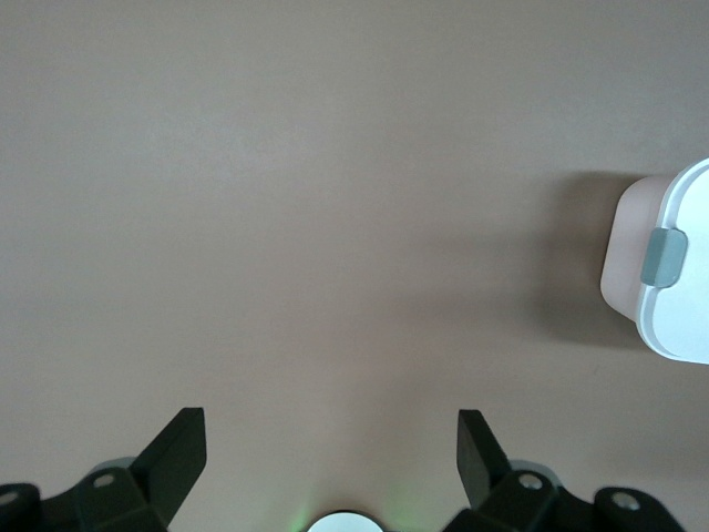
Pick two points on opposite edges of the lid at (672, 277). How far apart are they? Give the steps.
Actual size: about 20.6 cm
Endpoints: (672, 181), (672, 358)
Size in the image = 358 - 181 = 177 px
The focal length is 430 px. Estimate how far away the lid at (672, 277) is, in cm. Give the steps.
Distance from the camera = focal length * actual size / size in the image = 430 * 20.6 / 177 = 50.0 cm
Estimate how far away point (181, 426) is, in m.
0.13
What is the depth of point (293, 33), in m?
0.58
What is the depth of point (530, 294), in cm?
64.7
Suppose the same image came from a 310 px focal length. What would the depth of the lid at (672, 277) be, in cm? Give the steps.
Distance from the camera = focal length * actual size / size in the image = 310 * 20.6 / 177 = 36.1 cm
